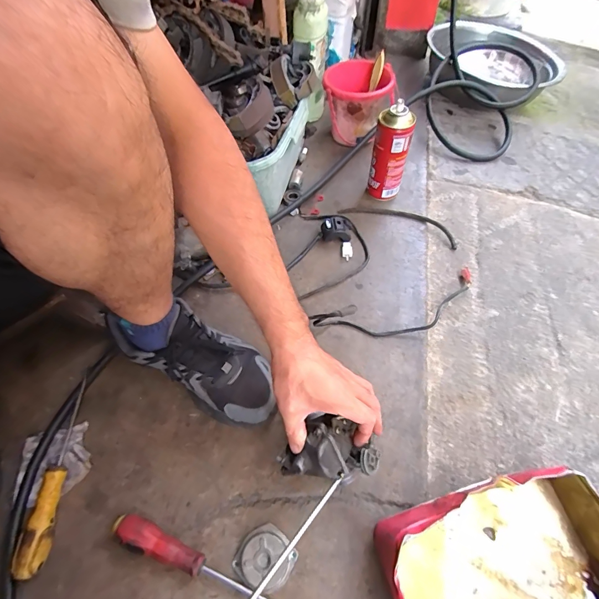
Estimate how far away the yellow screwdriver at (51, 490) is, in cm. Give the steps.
Edges: (87, 377), (11, 576)
Actual size across the view: about 28.1 cm
Size in the image = sqrt((87 - 11)^2 + (576 - 377)^2) = 213 px
Focal length: about 350 px
Distance = focal length * actual size / size in the image = 350 * 28.1 / 213 = 46.2 cm
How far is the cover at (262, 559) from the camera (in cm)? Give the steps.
Edges: (282, 531), (245, 585)
Actual size across the view: about 7.4 cm
Size in the image = sqrt((282 - 245)^2 + (585 - 531)^2) = 65 px
Distance = focal length * actual size / size in the image = 350 * 7.4 / 65 = 39.8 cm
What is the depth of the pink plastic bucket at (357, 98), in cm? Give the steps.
Edges: (353, 59), (353, 146)
Actual size across the view: about 19.8 cm
Size in the image = 146 - 59 = 87 px
Distance = focal length * actual size / size in the image = 350 * 19.8 / 87 = 79.7 cm
